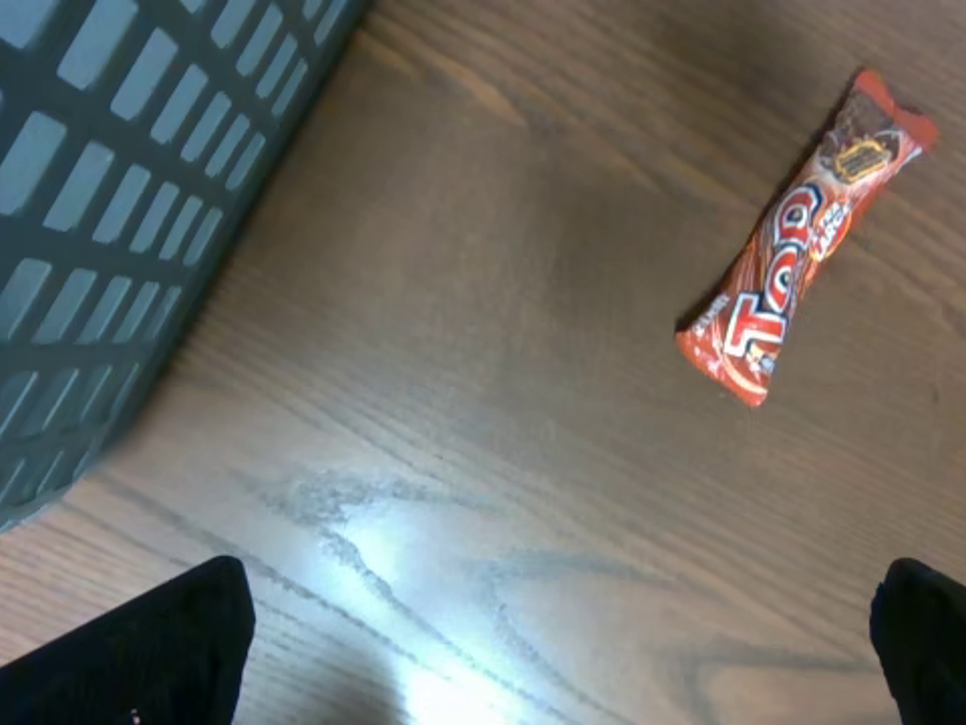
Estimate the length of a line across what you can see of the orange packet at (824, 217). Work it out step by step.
Actual size ~ 17.5 cm
Edge pixels: (713, 378), (899, 110)
Size in pixels = sqrt((899 - 713)**2 + (378 - 110)**2) = 326 px
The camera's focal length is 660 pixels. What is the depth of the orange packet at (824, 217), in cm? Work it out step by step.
Depth = focal length * actual size / size in pixels = 660 * 17.5 / 326 = 35.4 cm
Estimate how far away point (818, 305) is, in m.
0.346
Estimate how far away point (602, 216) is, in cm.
34.0
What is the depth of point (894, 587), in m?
0.091
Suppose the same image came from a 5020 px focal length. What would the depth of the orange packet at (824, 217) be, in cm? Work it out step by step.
Depth = focal length * actual size / size in pixels = 5020 * 17.5 / 326 = 269.5 cm
